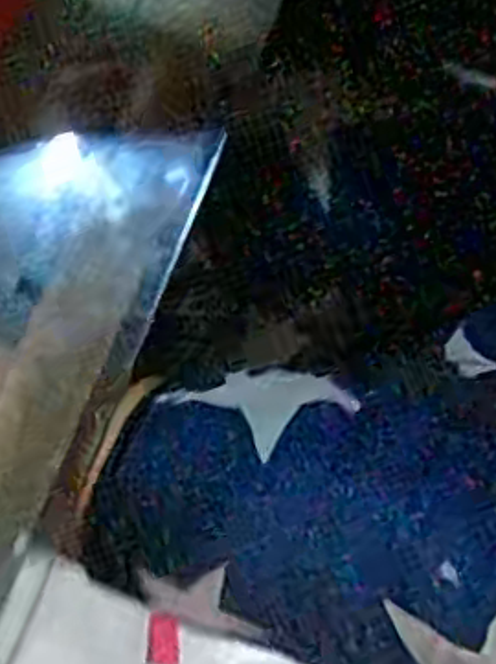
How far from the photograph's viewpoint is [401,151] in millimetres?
541

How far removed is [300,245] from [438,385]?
9.9cm

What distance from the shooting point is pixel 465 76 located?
1.771 ft

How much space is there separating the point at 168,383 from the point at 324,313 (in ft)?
0.289

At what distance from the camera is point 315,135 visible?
53.9 cm

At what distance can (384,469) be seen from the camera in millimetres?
503

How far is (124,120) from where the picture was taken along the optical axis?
1.726 feet

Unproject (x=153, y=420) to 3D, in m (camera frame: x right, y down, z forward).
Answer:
(-0.047, 0.043, 0.507)

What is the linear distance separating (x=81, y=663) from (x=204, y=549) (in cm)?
50.5

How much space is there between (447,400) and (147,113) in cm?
20.9

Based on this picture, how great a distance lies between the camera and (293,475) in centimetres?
50.4

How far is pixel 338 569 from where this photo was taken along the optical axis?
19.22 inches

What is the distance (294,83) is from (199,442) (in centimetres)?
19.4

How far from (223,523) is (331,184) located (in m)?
0.182

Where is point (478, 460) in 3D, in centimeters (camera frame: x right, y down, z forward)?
(10.7, 6.0, 49.8)

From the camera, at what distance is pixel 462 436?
504mm

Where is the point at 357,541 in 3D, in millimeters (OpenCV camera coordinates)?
(50, 97, 492)

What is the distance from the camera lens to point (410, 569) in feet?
1.593
